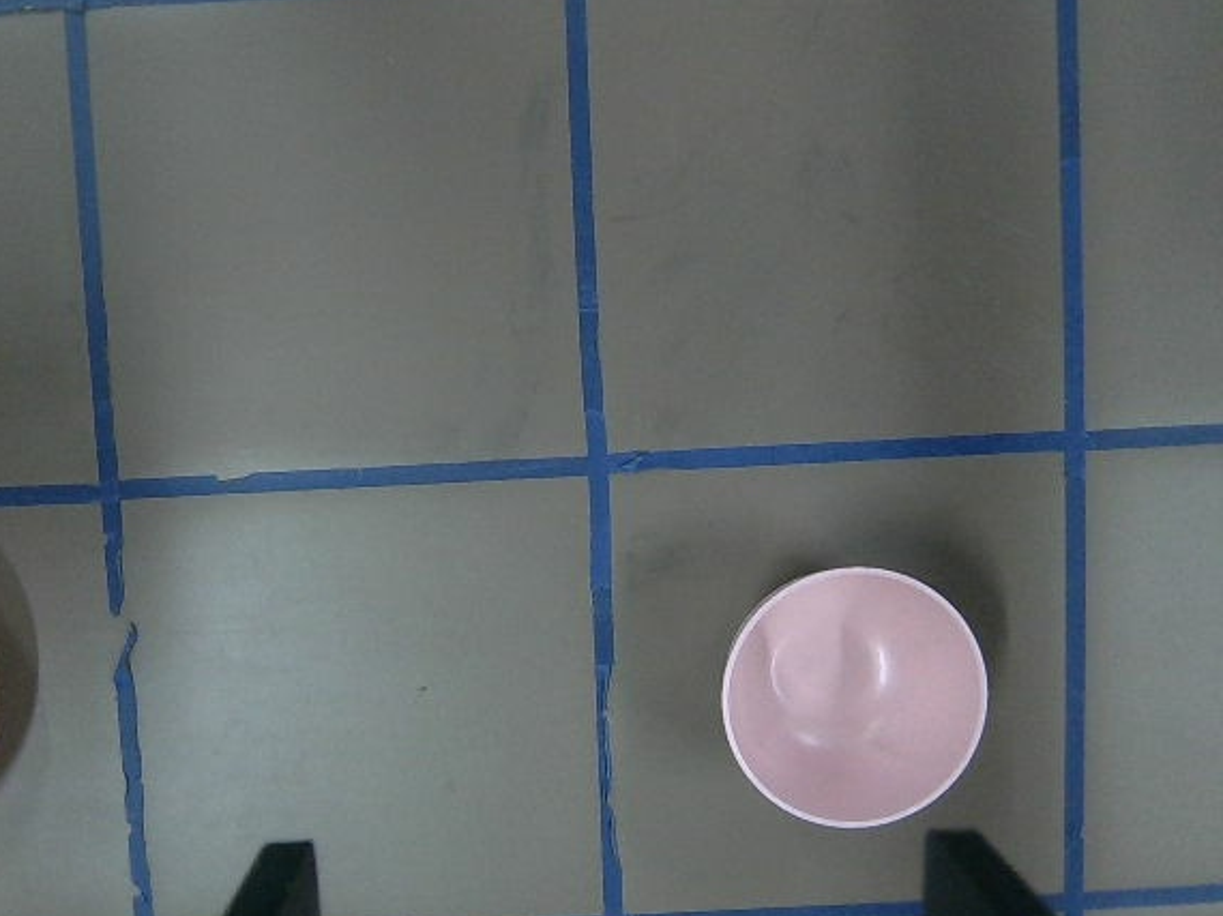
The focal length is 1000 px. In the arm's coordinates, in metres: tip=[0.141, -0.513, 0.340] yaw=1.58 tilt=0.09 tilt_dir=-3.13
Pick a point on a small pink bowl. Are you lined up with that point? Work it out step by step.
Small pink bowl: pixel (852, 681)
Where the gripper would land: (571, 603)
Offset right in the image ≈ 0.141 m
Offset up in the image ≈ -0.041 m
Image right, in the arm's axes = (cos(yaw), sin(yaw)) = (cos(1.58), sin(1.58)) = (-0.009, 1.000)
Image up, in the arm's axes = (-sin(yaw), cos(yaw)) = (-1.000, -0.009)
Move = offset right · image right + offset up · image up = 0.141 · (-0.009, 1.000) + (-0.041) · (-1.000, -0.009) = (0.040, 0.141) m
New position = tip + move = (0.141, -0.513) + (0.040, 0.141) = (0.181, -0.372) m
Distance to move = √(0.040² + 0.141²) = 0.147 m
Lined up (within 0.02 m)? 0.147 ≥ 0.02, so no
